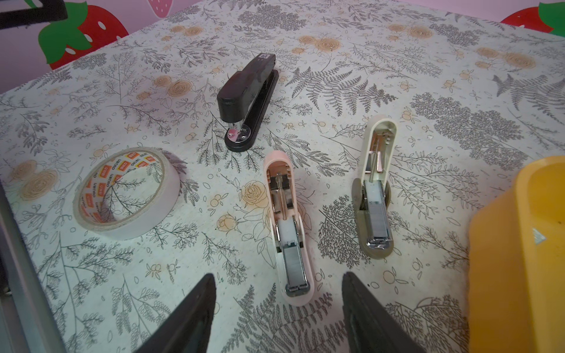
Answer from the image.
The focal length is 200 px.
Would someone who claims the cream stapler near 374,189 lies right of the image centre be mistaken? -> No
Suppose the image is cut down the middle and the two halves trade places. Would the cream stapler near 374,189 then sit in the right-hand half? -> No
